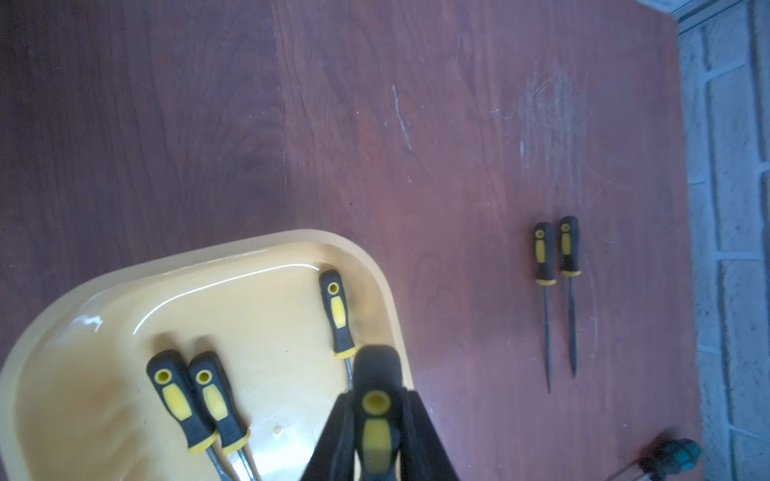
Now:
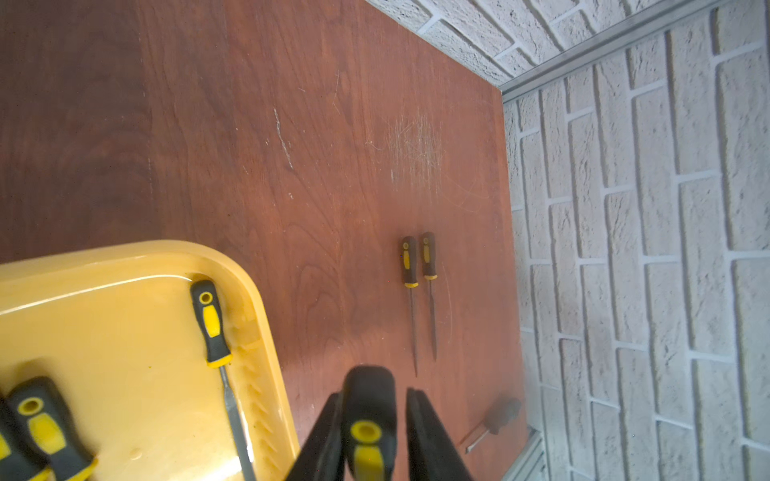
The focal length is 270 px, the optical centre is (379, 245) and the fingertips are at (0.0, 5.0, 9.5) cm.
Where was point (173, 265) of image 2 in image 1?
[306, 254]
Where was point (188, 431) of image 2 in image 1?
[318, 417]
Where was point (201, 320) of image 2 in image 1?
[329, 310]
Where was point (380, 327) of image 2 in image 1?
[506, 330]
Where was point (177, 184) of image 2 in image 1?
[306, 174]
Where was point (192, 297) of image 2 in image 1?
[321, 286]
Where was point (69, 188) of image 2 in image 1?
[225, 183]
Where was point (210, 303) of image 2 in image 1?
[337, 293]
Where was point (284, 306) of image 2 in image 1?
[403, 301]
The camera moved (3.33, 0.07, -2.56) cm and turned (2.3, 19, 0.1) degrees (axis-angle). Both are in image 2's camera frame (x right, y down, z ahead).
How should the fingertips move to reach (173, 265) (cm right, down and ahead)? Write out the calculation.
Same point in image 1: (306, 254)
Lens distortion: small
Corrected for the turn = (306, 254) rotated by (-2.3, -19, -0.1) degrees = (196, 268)
Shift in x = 196 - 173 = 23 px
Pixels from centre = 196 - 379 = -183 px
Depth = (focal length * move right - pixels from centre * move ahead) / shift = (270 * 3.33 - (-183) * (-2.56)) / 23 = (899.1 - 468.48) / 23 = 430.62 / 23 = 18.7 cm
Right of the camera ~ -14.3 cm
Down from the camera ~ 1.2 cm
Offset = (right, down, depth) - fingertips = (-14.3, 1.2, 18.7) - (0.0, 5.0, 9.5) = (-14.3, -3.8, 9.2) cm
Is that point where the fingertips would close? no
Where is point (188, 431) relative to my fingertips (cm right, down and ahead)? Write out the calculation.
Same point in image 1: (318, 417)
Lens distortion: small
Corrected for the turn = (318, 417) rotated by (-2.3, -19, -0.1) degrees = (209, 460)
Shift in y = 460 - 431 = 29 px
Pixels from centre = 460 - 245 = 215 px
Depth = (focal length * move down - pixels from centre * move ahead) / shift = (270 * 0.07 - 215 * (-2.56)) / 29 = (18.9 - (-550.4)) / 29 = 569.3 / 29 = 19.6 cm
Right of the camera ~ -14.0 cm
Down from the camera ~ 12.7 cm
Offset = (right, down, depth) - fingertips = (-14.0, 12.7, 19.6) - (0.0, 5.0, 9.5) = (-14.0, 7.7, 10.1) cm
Is that point where the fingertips would close? no
